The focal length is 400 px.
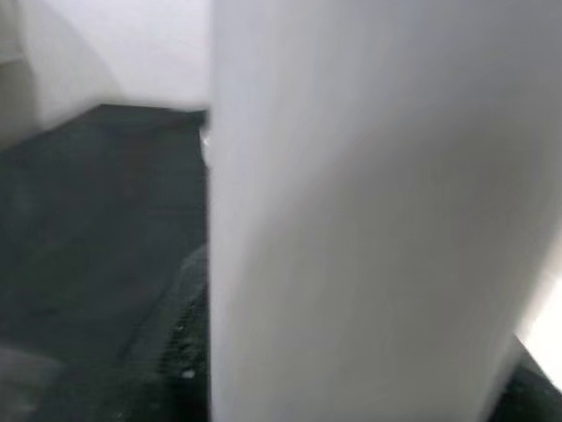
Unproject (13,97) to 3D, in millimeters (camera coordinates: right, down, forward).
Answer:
(-559, -236, 800)

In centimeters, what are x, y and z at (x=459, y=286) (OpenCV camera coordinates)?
(2.6, 1.1, 5.9)

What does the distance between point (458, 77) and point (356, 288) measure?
0.102ft

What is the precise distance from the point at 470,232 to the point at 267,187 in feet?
0.10

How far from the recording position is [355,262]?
0.06m

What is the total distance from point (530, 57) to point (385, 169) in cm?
2.0

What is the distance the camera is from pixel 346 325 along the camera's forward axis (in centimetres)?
6.1

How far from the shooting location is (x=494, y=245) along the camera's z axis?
56 millimetres

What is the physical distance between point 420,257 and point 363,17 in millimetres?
33

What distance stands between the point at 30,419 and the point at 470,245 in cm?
23.1

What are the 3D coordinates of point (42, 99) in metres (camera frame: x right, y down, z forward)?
(-0.496, -0.231, 0.797)

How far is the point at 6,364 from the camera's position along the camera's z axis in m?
0.22

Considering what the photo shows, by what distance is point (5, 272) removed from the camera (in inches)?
11.20

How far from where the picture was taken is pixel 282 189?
0.06 m

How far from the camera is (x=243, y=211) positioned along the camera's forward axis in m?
0.06

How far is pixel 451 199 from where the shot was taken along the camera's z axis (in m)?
0.05

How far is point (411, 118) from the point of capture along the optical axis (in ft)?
0.16
